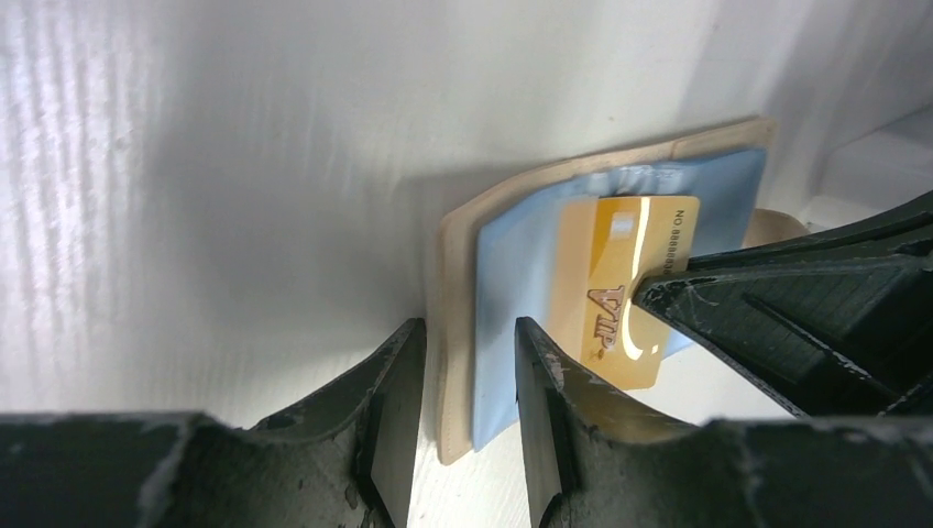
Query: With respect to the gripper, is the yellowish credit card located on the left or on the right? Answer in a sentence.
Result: With respect to the fingers, the yellowish credit card is located on the right.
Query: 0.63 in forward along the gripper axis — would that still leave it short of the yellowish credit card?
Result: yes
